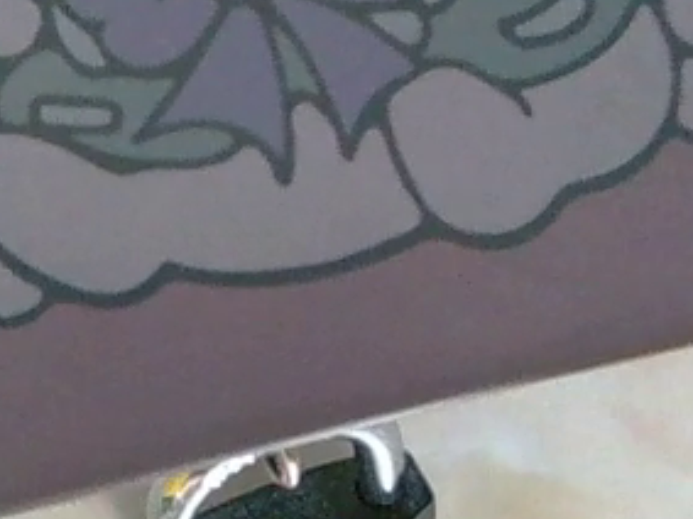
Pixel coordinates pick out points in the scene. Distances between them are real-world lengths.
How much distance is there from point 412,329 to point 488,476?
0.270ft

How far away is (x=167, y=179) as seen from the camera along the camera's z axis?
5.5 cm

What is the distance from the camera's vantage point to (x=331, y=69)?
0.058 m

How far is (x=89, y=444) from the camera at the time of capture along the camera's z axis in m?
0.054

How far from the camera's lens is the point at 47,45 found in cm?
5.4

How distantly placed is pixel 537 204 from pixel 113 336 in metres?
0.026

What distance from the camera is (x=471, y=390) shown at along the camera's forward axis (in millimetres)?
59

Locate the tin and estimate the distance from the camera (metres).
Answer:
(160, 3), 0.056 metres

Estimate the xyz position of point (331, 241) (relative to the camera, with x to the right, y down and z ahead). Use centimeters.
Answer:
(-0.1, -0.1, 5.7)

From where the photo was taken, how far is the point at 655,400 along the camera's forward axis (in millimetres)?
141

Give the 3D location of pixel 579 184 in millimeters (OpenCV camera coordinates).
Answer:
(14, -5, 60)

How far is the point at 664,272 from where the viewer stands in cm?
6.1

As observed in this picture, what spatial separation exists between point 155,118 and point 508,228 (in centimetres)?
2.2

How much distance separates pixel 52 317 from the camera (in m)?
0.054
